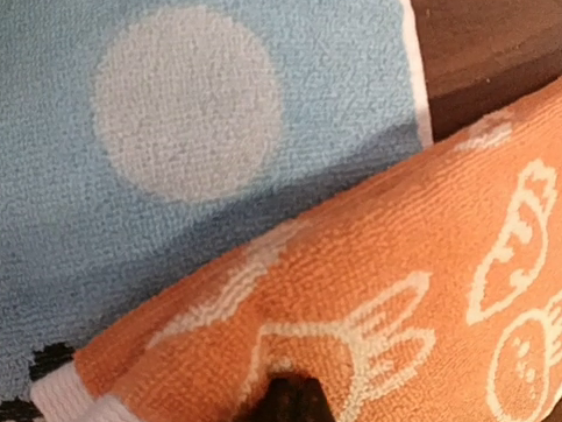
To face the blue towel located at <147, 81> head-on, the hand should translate thirty-three millimetres left and seventy-six millimetres up.
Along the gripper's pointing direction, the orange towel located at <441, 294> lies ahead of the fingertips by fourteen millimetres.
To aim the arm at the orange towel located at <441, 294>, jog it thirty-nine millimetres right and twenty-three millimetres up.
